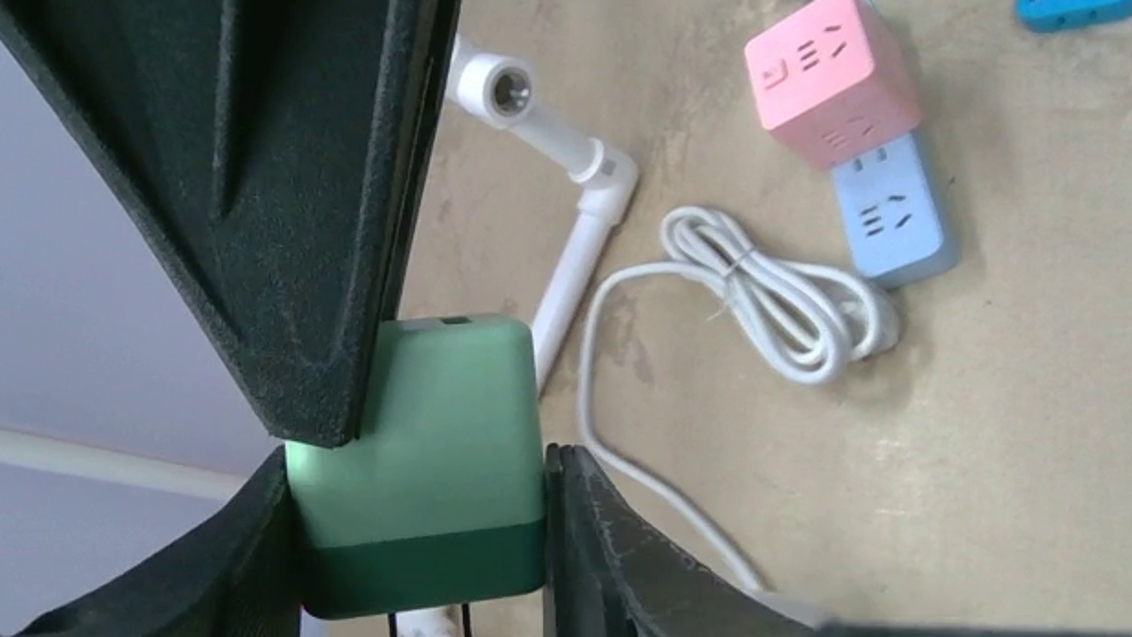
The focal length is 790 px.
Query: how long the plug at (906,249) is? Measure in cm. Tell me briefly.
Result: 7.3 centimeters.
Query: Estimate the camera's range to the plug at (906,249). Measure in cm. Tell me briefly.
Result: Close to 38.8 centimeters.
